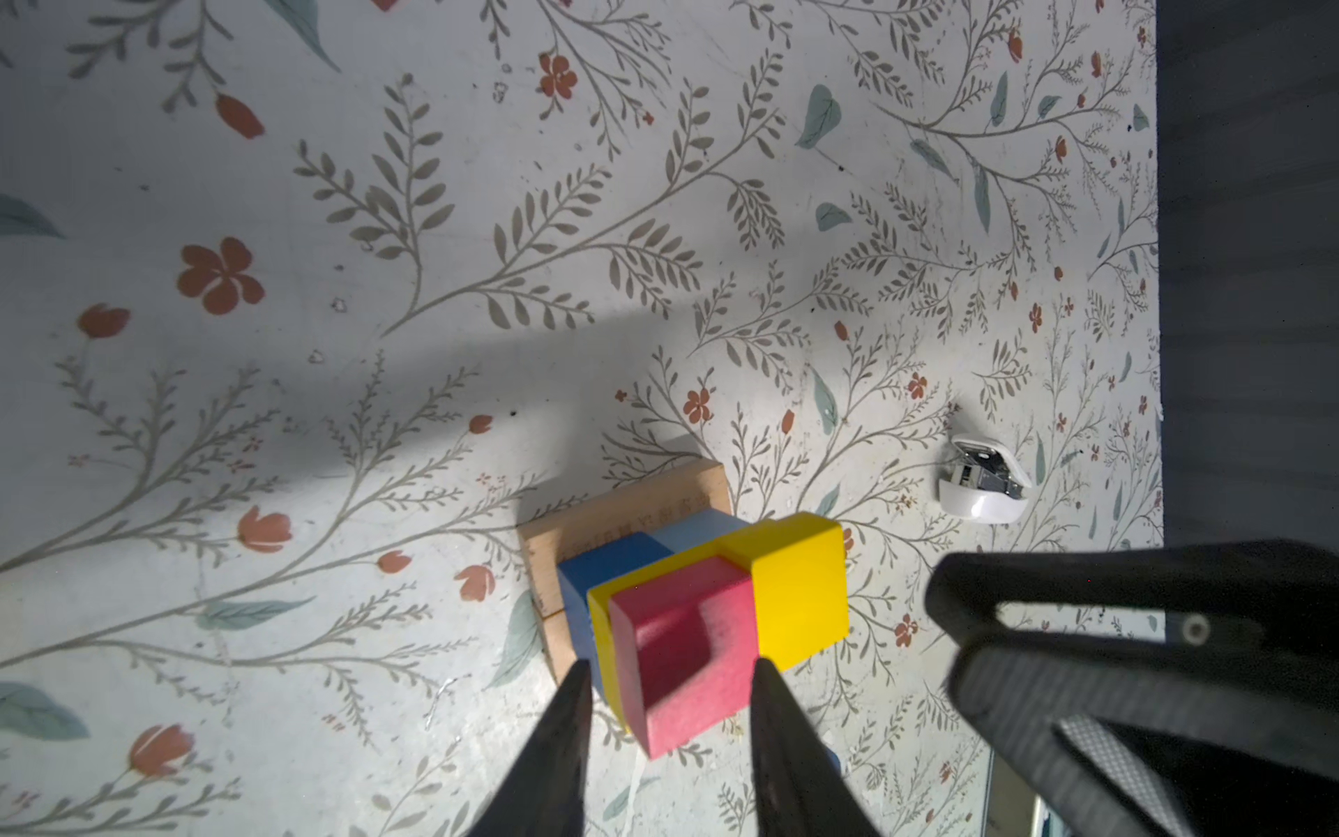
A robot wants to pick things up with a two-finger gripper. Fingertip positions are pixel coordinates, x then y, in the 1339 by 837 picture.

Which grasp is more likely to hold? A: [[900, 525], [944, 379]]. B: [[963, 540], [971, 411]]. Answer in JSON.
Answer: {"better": "B", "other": "misses"}

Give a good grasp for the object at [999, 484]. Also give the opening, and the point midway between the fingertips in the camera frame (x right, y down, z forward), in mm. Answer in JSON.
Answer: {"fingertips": [[954, 543], [983, 426]], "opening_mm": 65, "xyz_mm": [171, 35, 270]}

